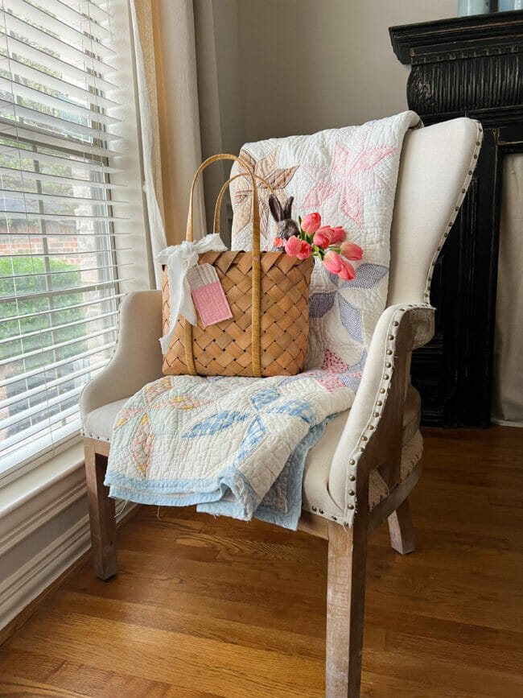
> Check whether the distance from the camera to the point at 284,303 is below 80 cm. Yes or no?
no
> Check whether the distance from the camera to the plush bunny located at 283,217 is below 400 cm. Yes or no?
yes
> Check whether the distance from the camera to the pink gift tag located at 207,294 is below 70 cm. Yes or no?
no
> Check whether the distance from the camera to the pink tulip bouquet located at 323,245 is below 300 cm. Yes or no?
yes
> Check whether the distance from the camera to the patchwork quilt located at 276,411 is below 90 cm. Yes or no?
no
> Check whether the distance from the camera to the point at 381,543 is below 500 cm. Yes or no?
yes
